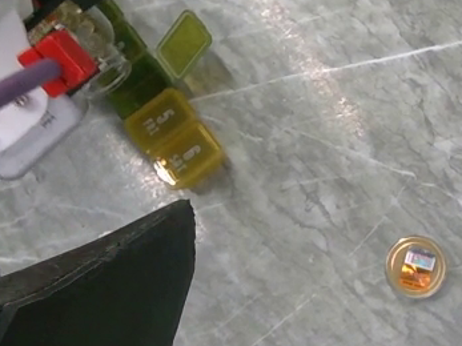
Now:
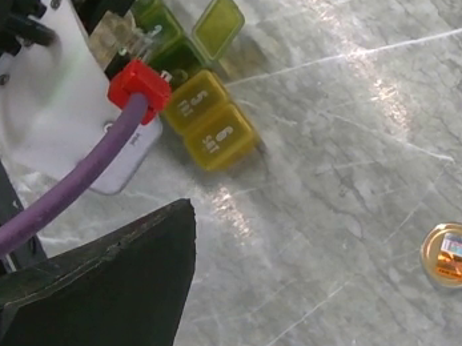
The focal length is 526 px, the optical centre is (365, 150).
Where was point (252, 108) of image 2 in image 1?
[217, 124]
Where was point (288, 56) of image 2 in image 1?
[253, 73]
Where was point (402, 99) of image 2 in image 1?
[366, 116]
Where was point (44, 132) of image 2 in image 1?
moved
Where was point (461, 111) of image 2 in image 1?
[422, 128]
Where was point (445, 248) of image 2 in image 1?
[408, 260]
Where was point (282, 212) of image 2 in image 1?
[249, 227]
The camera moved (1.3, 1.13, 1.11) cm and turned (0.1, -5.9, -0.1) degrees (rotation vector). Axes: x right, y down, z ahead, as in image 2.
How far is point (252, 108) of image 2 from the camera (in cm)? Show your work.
Match in image 1: (217, 124)
Lens distortion: small
Without the rotation = (217, 124) rotated by (-0.1, 5.9, 0.1) degrees = (274, 125)
Shift in x = 274 - 252 = 22 px
Pixels from centre = 274 - 365 = -91 px
Depth = (focal length * move right - pixels from centre * move ahead) / shift = (526 * 1.3 - (-91) * 1.11) / 22 = (683.8 - (-101.01)) / 22 = 784.81 / 22 = 35.7 cm
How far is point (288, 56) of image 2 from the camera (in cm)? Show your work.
Match in image 1: (253, 73)
Lens distortion: small
Without the rotation = (253, 73) rotated by (-0.1, 5.9, 0.1) degrees = (309, 75)
Shift in x = 309 - 288 = 21 px
Pixels from centre = 309 - 365 = -56 px
Depth = (focal length * move right - pixels from centre * move ahead) / shift = (526 * 1.3 - (-56) * 1.11) / 21 = (683.8 - (-62.16)) / 21 = 745.96 / 21 = 35.5 cm
